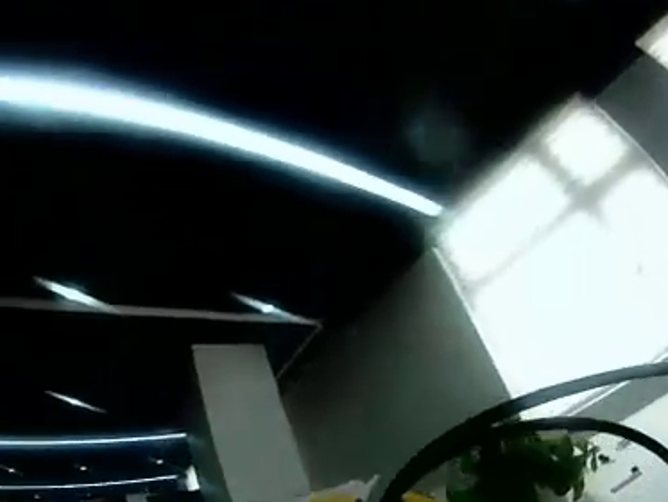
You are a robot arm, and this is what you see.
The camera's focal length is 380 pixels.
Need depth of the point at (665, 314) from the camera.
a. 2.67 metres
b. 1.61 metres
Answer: b. 1.61 metres
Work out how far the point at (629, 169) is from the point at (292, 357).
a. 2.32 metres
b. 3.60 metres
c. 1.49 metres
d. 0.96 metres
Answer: b. 3.60 metres
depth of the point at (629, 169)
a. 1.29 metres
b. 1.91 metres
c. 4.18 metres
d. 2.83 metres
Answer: b. 1.91 metres
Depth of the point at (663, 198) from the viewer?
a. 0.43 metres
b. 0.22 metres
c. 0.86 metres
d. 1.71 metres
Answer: d. 1.71 metres
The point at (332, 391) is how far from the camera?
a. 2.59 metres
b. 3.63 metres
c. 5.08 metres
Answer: b. 3.63 metres
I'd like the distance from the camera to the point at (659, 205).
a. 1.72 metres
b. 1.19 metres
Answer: a. 1.72 metres
